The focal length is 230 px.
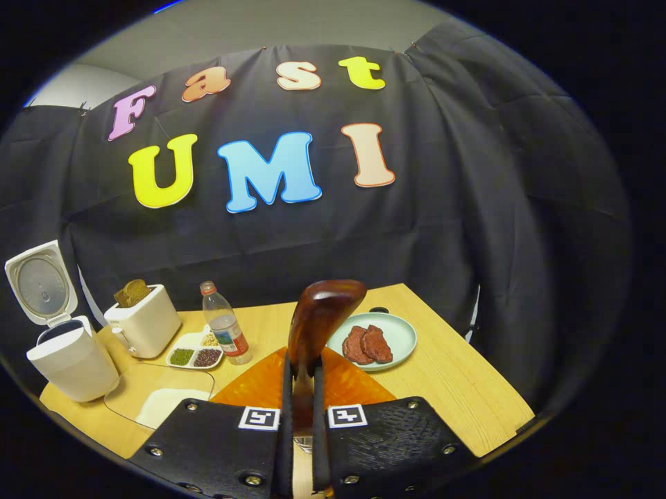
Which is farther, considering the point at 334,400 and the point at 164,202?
the point at 164,202

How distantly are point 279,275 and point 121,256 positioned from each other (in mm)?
740

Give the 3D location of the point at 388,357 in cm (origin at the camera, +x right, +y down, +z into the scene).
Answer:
(12.0, 24.3, 38.9)

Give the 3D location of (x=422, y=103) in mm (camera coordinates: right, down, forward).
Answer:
(432, -721, 715)

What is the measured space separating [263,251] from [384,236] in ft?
1.545

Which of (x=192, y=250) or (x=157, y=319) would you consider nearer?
(x=157, y=319)

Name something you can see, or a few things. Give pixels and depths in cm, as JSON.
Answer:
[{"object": "table", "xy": [451, 389], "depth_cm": 28.0}, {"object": "plate", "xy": [399, 333], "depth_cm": 46.4}, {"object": "toaster", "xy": [145, 326], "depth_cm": 38.4}, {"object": "wooden spoon", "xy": [316, 326], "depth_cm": 9.8}]

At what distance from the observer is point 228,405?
0.061 meters

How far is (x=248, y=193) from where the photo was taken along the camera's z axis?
29.76 inches

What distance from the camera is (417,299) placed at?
0.626 m

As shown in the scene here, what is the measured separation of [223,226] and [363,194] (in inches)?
21.57

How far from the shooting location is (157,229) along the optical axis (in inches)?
26.95

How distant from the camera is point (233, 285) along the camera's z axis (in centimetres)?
81.1

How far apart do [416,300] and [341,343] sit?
28.7cm

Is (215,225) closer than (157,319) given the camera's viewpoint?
No

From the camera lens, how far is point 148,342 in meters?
0.376

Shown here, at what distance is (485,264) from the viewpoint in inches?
24.62

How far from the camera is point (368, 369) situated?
14.46 inches
